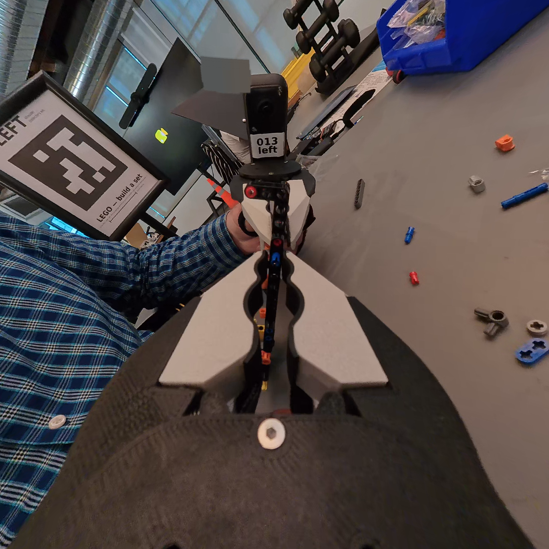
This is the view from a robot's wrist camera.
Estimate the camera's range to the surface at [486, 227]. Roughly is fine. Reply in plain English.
Along the camera's viewing axis, the surface at [486, 227] is 18 centimetres out.
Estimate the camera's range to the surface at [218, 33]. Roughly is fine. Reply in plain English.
Along the camera's viewing axis, the surface at [218, 33] is 364 centimetres out.
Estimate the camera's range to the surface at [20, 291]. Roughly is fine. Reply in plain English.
Along the camera's viewing axis, the surface at [20, 291] is 24 centimetres out.
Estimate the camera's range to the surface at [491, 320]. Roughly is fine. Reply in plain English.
Along the camera's viewing axis, the surface at [491, 320] is 14 centimetres out.
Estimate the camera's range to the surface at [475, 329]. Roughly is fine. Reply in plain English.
Along the camera's viewing axis, the surface at [475, 329] is 14 centimetres out.
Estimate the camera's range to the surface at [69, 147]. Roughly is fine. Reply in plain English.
Along the camera's viewing axis, the surface at [69, 147] is 53 centimetres out.
